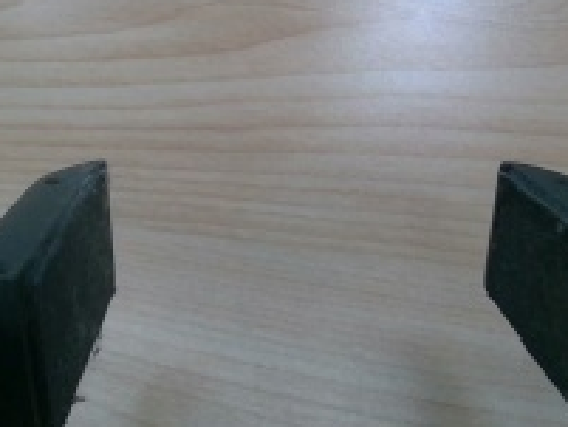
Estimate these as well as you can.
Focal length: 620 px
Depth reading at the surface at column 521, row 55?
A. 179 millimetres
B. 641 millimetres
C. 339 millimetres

A

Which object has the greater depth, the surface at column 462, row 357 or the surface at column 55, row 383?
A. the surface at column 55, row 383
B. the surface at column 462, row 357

B

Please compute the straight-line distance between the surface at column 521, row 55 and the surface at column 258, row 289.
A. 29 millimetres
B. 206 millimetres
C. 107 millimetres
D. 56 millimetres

C

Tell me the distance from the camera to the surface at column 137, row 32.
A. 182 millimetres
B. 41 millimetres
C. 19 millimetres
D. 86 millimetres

A

